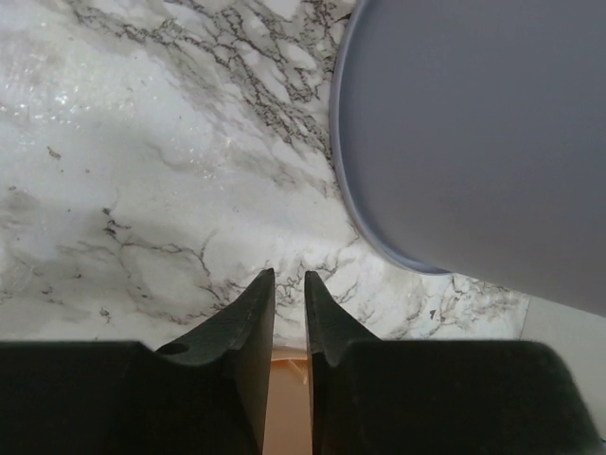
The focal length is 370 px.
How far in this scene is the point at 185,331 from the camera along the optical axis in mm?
215

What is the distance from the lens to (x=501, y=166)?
0.170 m

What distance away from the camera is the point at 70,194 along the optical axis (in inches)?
6.75

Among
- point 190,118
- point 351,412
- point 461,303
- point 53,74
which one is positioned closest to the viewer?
point 351,412

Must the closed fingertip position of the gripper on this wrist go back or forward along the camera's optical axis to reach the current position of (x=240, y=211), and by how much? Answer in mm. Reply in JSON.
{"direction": "forward", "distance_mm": 67}

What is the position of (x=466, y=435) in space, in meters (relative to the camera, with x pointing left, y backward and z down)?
(-0.012, -0.029, 0.016)

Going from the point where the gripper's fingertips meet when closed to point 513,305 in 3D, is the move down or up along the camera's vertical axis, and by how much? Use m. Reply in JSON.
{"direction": "down", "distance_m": 0.060}

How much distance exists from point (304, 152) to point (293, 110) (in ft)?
0.083

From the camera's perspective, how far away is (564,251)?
0.163 meters

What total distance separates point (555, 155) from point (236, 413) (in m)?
0.157

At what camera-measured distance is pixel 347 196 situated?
0.809 ft

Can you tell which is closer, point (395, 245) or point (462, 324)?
point (395, 245)

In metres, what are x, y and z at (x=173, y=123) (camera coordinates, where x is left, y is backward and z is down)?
(0.067, -0.187, -0.055)

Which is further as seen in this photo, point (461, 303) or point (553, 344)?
point (553, 344)

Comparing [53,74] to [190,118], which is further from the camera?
[190,118]

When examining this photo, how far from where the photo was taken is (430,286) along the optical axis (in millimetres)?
316

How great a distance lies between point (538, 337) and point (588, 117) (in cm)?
34.3

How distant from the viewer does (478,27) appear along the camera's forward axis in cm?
17.2

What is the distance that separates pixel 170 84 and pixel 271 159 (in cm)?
6.6

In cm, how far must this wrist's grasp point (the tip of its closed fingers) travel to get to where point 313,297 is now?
3.9

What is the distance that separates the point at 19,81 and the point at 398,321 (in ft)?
0.930

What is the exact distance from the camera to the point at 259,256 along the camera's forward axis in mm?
228

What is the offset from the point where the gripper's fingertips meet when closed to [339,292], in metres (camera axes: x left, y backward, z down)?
(-0.031, -0.118, 0.024)

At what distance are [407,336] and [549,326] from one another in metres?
0.191

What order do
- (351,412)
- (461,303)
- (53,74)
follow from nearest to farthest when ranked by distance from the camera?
(351,412), (53,74), (461,303)

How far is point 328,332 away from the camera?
0.084 m

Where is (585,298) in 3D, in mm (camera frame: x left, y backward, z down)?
(-130, -170, 31)
